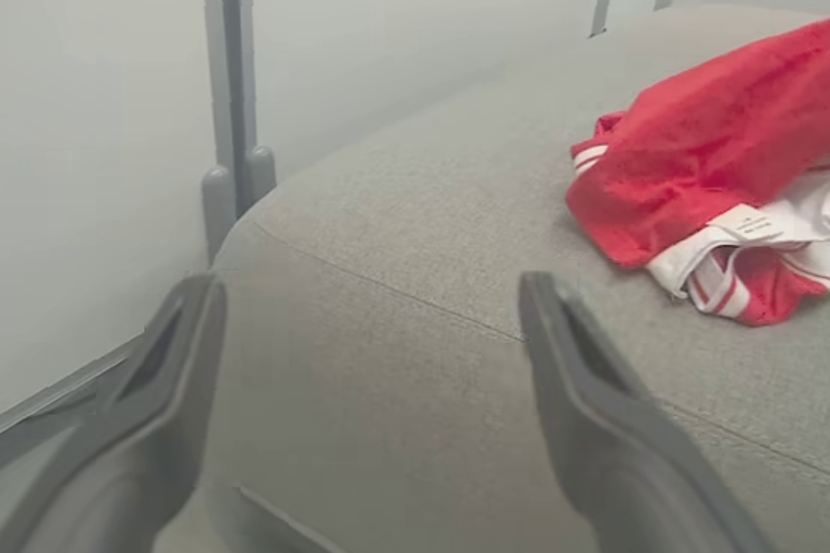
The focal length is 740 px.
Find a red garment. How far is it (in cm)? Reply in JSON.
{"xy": [728, 125], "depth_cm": 41.7}
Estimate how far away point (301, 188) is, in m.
0.55
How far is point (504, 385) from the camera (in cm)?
40.3
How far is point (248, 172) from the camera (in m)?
0.89
